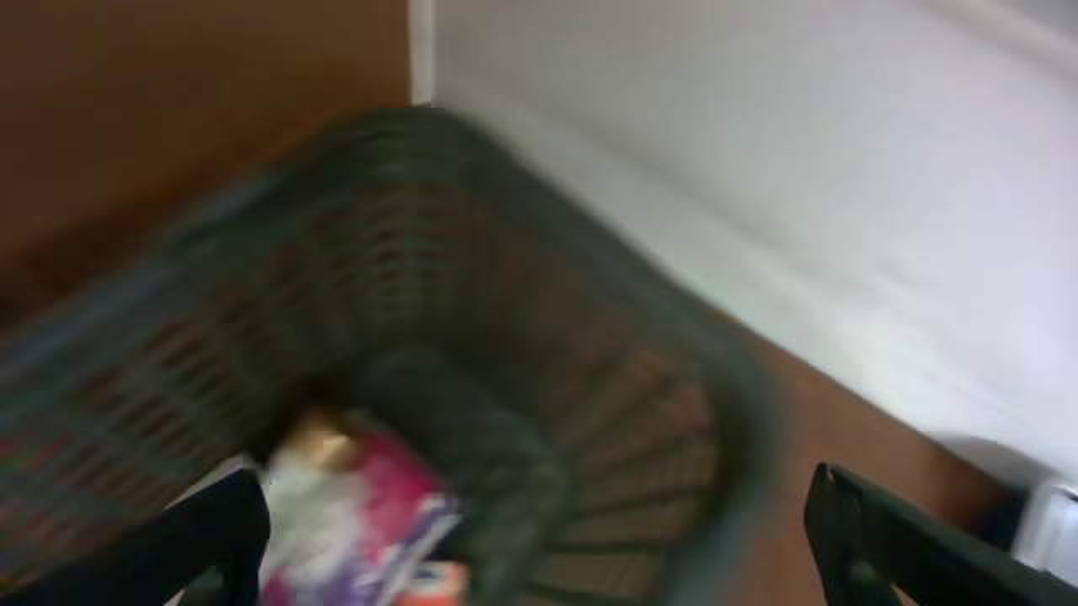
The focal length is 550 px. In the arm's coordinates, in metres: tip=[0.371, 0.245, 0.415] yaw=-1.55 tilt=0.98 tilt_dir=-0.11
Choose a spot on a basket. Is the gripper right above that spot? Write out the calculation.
Basket: at (394, 270)
Where the gripper would land: (442, 583)
Offset right in the picture ≈ -0.061 m
Offset up in the picture ≈ 0.209 m
Picture right, in the arm's axes = (cos(yaw), sin(yaw)) = (cos(-1.55), sin(-1.55)) = (0.021, -1.000)
Picture up, in the arm's axes = (-sin(yaw), cos(yaw)) = (1.000, 0.021)
Move = offset right · picture right + offset up · picture up = -0.061 · (0.021, -1.000) + 0.209 · (1.000, 0.021) = (0.208, 0.065) m
New position = tip + move = (0.371, 0.245) + (0.208, 0.065) = (0.579, 0.310) m
Distance to move = √(0.208² + 0.065²) = 0.218 m
Lined up (within 0.02 m)? 0.218 ≥ 0.02, so no
